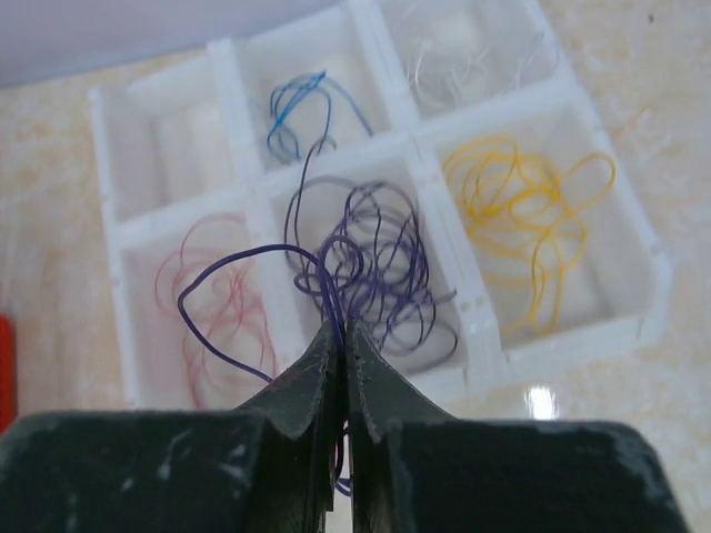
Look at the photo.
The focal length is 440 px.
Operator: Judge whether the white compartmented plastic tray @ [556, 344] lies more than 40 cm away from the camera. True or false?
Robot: False
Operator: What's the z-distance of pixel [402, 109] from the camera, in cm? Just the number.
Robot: 31.6
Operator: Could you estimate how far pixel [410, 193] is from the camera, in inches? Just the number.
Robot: 12.3
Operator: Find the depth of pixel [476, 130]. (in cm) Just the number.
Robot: 30.5
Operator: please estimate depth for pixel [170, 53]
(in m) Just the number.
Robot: 0.465
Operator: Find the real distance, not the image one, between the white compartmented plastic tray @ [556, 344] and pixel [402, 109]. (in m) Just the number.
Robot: 0.197
